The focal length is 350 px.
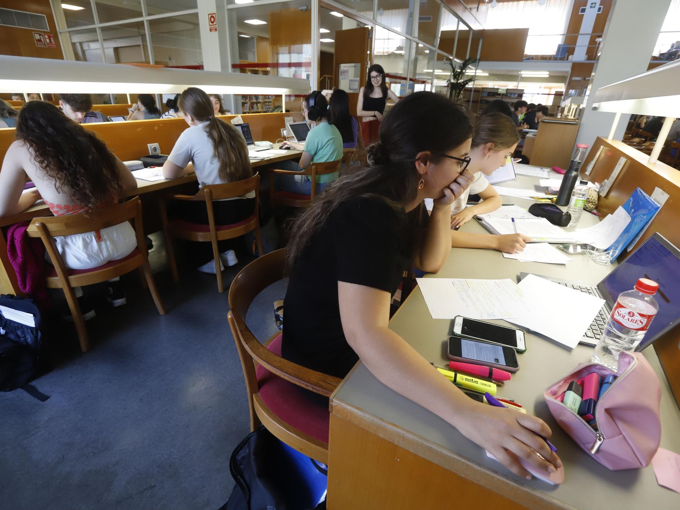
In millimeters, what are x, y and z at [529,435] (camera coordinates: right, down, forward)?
(287, 273, 530)

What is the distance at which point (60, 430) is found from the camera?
53.7 inches

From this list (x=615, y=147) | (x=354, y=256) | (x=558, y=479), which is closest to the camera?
(x=558, y=479)

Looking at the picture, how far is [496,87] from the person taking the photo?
1094cm

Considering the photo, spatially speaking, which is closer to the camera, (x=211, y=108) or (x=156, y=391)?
(x=156, y=391)

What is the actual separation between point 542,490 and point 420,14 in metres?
8.02

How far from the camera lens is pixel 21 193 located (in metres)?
1.57

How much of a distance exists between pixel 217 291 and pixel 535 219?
6.35 ft

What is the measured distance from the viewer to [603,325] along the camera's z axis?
2.91 ft

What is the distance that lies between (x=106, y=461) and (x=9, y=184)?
1.23 metres

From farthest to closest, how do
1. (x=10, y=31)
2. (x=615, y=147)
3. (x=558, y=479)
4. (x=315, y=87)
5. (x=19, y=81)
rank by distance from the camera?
(x=10, y=31) > (x=315, y=87) > (x=615, y=147) > (x=19, y=81) > (x=558, y=479)

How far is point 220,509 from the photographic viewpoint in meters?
1.07

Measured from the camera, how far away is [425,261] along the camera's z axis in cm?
114

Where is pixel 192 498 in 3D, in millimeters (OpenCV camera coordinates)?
(-483, 799, 1154)

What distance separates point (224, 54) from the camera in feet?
17.0

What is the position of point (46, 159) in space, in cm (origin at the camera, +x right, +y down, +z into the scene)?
(-128, -42, 153)

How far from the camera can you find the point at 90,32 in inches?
321

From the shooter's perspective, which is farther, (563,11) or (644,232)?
(563,11)

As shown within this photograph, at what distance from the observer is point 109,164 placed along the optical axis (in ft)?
5.82

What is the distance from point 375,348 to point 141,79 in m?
2.04

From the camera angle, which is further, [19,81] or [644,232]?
[19,81]

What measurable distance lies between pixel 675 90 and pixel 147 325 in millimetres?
2327

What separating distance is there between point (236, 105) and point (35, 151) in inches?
188
